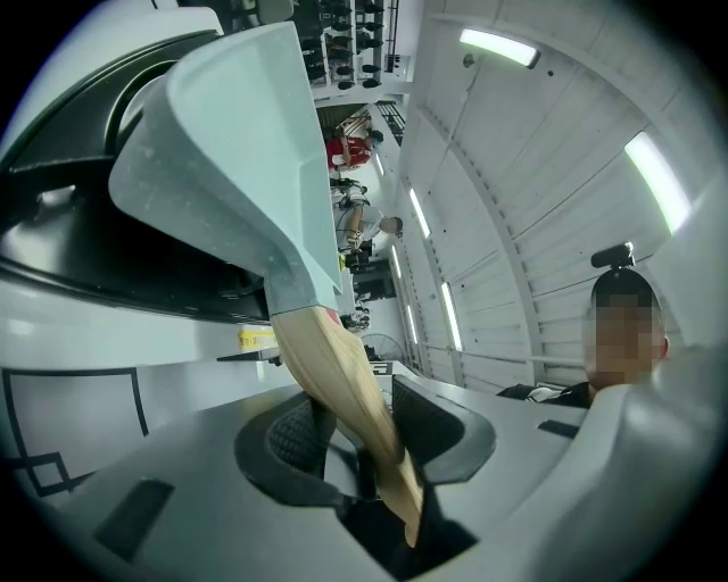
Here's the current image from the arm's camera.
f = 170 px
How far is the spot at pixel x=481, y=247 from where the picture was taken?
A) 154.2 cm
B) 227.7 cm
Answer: B
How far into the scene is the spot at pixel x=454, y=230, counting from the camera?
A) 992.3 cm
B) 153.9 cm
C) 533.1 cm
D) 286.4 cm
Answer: D
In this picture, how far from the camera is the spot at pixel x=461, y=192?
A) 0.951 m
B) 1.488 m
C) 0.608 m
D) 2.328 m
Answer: D
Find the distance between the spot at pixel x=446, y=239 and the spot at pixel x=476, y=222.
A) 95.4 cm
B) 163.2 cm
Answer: A
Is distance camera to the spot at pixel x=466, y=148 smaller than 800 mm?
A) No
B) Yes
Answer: A
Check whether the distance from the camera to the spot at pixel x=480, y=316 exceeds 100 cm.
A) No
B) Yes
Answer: B
